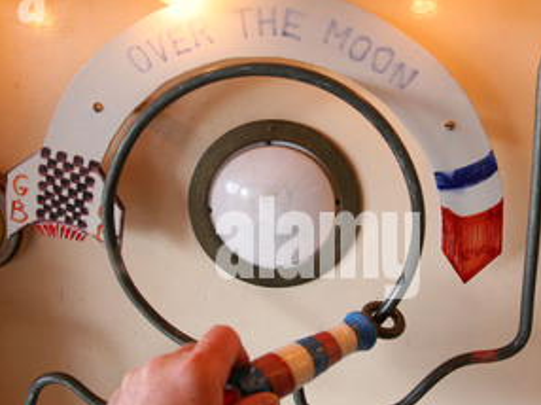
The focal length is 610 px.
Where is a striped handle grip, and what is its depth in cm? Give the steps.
Pixel: (301, 360)
Opposite edges: (224, 400), (373, 326)
Size in the image = √((373 − 224)² + (400 − 326)²) = 166 px
Actual size ≈ 9.9 cm
Depth = focal length × actual size / size in the image = 610 × 9.9 / 166 = 36.4 cm
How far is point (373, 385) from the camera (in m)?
0.545
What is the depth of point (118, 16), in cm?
46.4
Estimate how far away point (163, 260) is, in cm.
51.7
